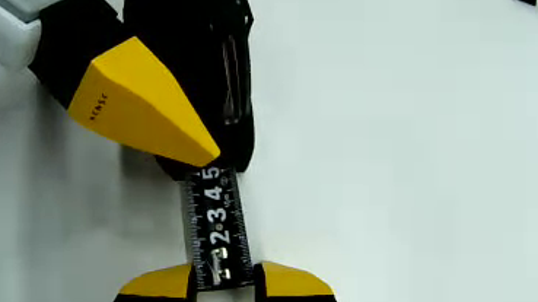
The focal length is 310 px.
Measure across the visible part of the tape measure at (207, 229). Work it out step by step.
True span: about 2.4 cm
Edge pixels: (187, 233), (243, 223)
Span in the image = sqrt((243 - 187)^2 + (233 - 223)^2) = 57 px
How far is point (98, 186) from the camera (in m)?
0.15
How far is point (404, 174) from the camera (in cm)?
13.9
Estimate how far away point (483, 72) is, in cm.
17.1
